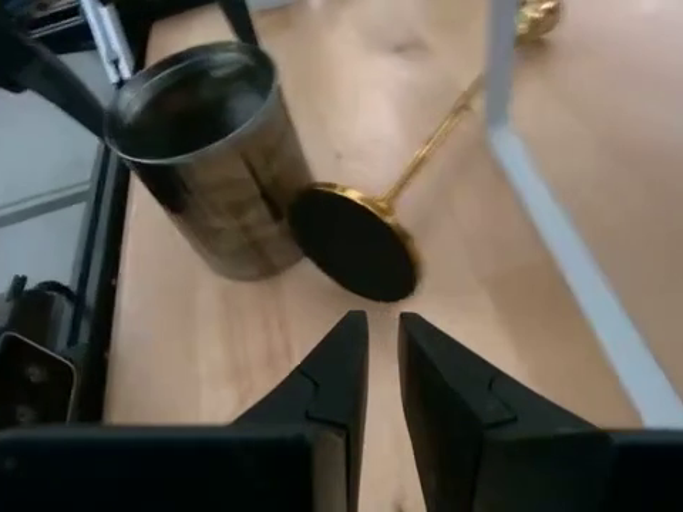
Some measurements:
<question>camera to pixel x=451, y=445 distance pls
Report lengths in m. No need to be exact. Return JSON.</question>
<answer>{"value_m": 0.07}</answer>
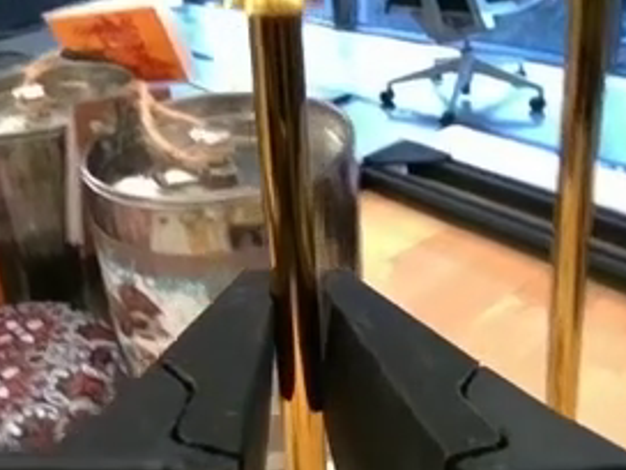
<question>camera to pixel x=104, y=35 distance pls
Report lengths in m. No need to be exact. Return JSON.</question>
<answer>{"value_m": 0.27}</answer>
